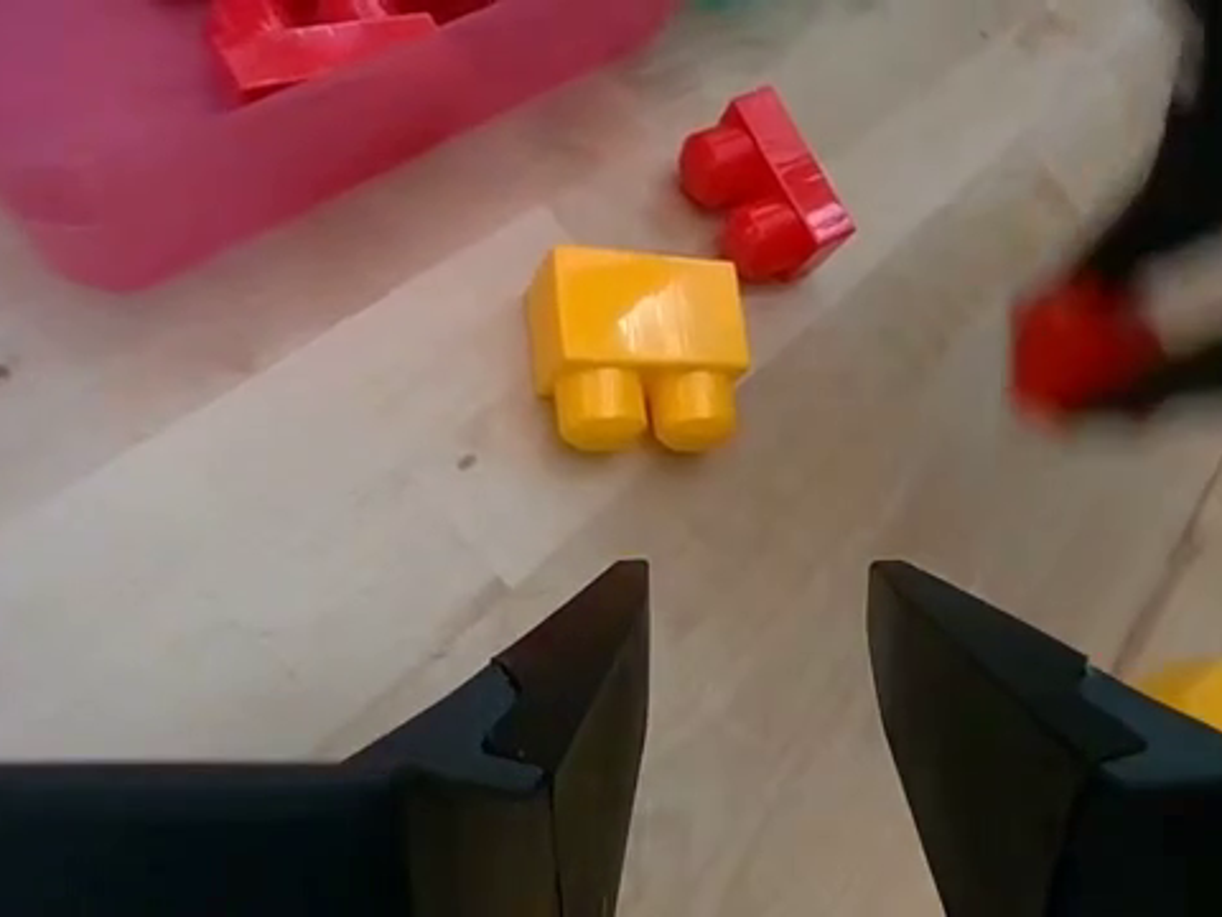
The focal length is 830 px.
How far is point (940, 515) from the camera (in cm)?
32.5
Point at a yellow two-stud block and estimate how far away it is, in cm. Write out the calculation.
Location: (637, 332)
Edges: (533, 348), (747, 348)
Apparent size = 747 − 533 = 214 px
Physical size ≈ 6.9 cm
Distance = focal length × physical size ÷ apparent size = 830 × 6.9 ÷ 214 = 26.8 cm
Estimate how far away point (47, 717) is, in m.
0.19
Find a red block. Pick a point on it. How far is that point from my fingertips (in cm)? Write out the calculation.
Where the fingertips would meet: pixel (758, 611), depth ≈ 11.0 cm
Red block: pixel (752, 169), depth ≈ 30.2 cm
Ahead = object depth − fingertip depth = 30.2 − 11.0 = 19.2 cm
Right of the fingertips ≈ 1.6 cm
Down from the fingertips ≈ -12.8 cm
Distance = √(ahead² + right² + down²) = √(19.2² + 1.6² + (-12.8)²) = 23.1 cm
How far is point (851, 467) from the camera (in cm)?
31.4
